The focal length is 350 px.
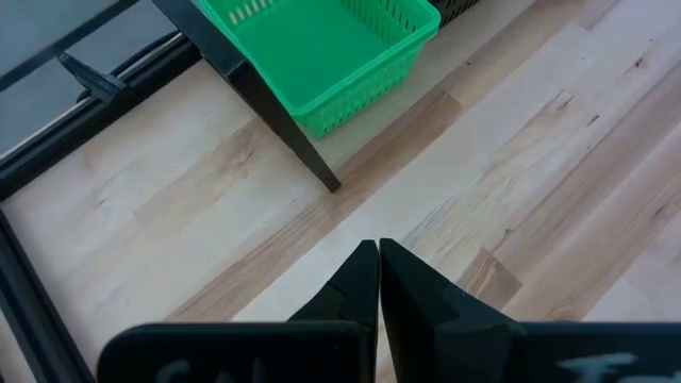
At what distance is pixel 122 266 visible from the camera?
0.287m

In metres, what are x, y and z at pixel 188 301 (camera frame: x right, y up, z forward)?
(-0.124, -0.085, 0.275)

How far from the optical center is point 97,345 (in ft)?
0.880

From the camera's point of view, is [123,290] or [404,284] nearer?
[404,284]

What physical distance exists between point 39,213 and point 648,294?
508mm

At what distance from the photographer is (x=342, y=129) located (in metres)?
0.315

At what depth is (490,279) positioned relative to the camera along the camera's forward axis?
265 mm

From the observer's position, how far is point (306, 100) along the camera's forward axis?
312mm

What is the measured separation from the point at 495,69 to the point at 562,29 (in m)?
0.085

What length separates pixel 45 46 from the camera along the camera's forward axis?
1503 millimetres

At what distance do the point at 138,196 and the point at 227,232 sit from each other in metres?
0.092

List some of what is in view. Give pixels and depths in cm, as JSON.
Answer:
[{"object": "shelf leg", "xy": [282, 117], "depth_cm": 16.6}, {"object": "green basket", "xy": [319, 53], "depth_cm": 32.7}]

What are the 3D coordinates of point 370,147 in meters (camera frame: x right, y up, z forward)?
(0.024, 0.043, 0.308)

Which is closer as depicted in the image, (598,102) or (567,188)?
(567,188)

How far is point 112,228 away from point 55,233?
5.2cm

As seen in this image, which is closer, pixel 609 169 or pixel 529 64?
pixel 609 169

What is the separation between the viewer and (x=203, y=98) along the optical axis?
1.099 ft

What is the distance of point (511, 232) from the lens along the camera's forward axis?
276 mm
